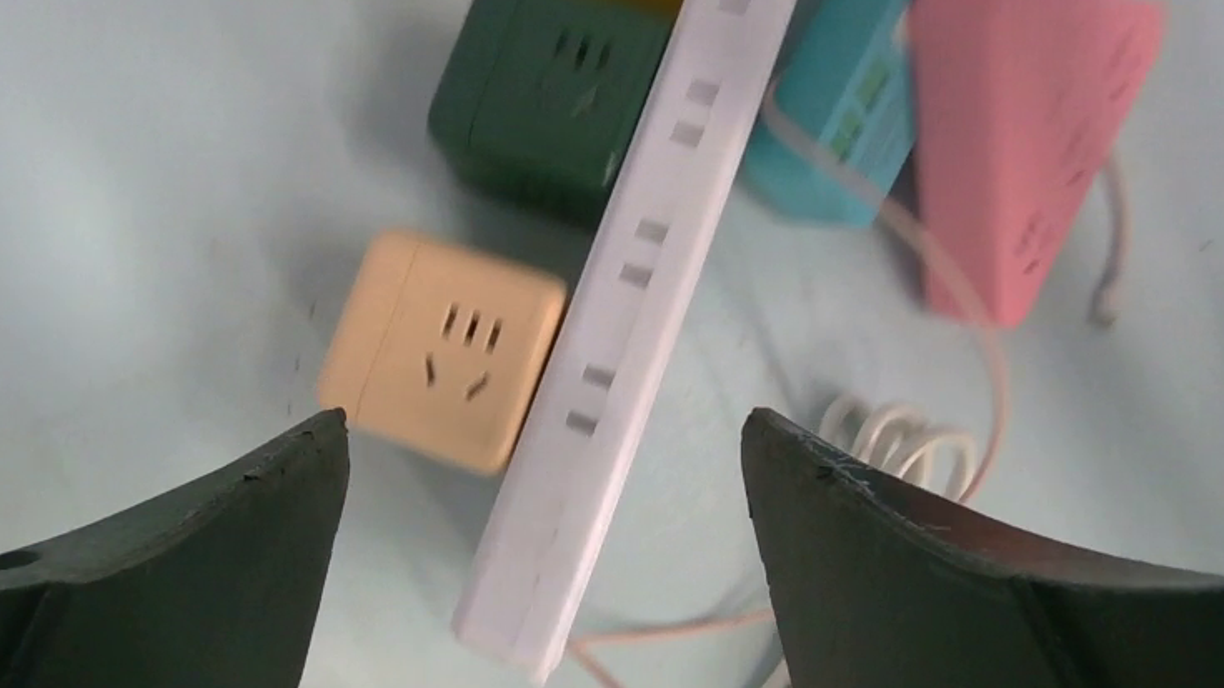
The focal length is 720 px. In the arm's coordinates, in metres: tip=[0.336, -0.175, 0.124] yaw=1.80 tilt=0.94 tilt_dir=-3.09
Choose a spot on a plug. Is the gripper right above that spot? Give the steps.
Plug: pixel (445, 330)
Spot straight below the gripper: (507, 418)
Offset right in the picture ≈ -0.016 m
Offset up in the picture ≈ 0.024 m
Picture right, in the arm's axes = (cos(yaw), sin(yaw)) = (cos(1.80), sin(1.80)) = (-0.227, 0.974)
Picture up, in the arm's axes = (-sin(yaw), cos(yaw)) = (-0.974, -0.227)
Move = offset right * picture right + offset up * picture up = -0.016 * (-0.227, 0.974) + 0.024 * (-0.974, -0.227) = (-0.020, -0.021) m
New position = tip + move = (0.336, -0.175) + (-0.020, -0.021) = (0.316, -0.196) m
Length of the move = sqrt((-0.020)^2 + (-0.021)^2) = 0.029 m
Lined up (within 0.02 m)? 0.029 >= 0.02, so no
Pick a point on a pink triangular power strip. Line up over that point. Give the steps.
Pink triangular power strip: pixel (1033, 42)
Spot straight below the gripper: (507, 418)
Offset right in the picture ≈ 0.186 m
Offset up in the picture ≈ 0.126 m
Picture right, in the arm's axes = (cos(yaw), sin(yaw)) = (cos(1.80), sin(1.80)) = (-0.227, 0.974)
Picture up, in the arm's axes = (-sin(yaw), cos(yaw)) = (-0.974, -0.227)
Move = offset right * picture right + offset up * picture up = 0.186 * (-0.227, 0.974) + 0.126 * (-0.974, -0.227) = (-0.165, 0.153) m
New position = tip + move = (0.336, -0.175) + (-0.165, 0.153) = (0.171, -0.022) m
Length of the move = sqrt((-0.165)^2 + 0.153^2) = 0.225 m
Lined up before moving (within 0.02 m)? 0.225 >= 0.02, so no
